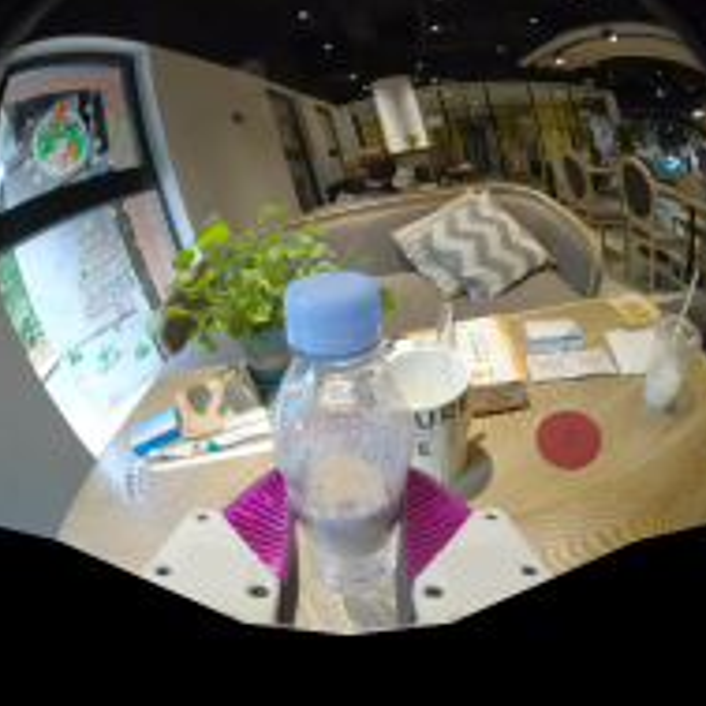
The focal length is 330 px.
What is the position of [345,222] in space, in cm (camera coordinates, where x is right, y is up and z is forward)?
(-3.3, 58.5, 138.3)

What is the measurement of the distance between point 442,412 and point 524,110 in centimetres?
667.7

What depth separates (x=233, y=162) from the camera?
2.06 meters

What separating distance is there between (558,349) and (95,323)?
1546 millimetres

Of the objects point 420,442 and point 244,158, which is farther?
point 244,158

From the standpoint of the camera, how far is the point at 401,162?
4129 millimetres

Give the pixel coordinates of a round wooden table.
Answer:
(621, 483)

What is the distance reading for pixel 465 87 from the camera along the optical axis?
13.519 ft

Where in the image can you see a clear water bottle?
(341, 435)

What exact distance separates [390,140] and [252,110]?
251.6cm

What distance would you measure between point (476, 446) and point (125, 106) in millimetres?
2193

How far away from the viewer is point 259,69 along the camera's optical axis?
2.39 metres

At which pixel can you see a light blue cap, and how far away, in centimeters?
(334, 311), 7.7 centimeters

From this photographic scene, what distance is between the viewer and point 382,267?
1418 millimetres

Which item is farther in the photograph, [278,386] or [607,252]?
[607,252]

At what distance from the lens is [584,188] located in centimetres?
194.8

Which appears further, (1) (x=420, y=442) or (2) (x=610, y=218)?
(2) (x=610, y=218)

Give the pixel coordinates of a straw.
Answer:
[689,293]

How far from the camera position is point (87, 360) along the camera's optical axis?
99.1 centimetres

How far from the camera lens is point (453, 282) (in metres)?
1.17

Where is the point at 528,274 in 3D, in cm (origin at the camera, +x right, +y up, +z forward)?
(67.8, 29.5, 110.1)

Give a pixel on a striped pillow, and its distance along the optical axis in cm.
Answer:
(476,244), 110.6 cm

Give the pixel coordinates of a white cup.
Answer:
(431, 397)
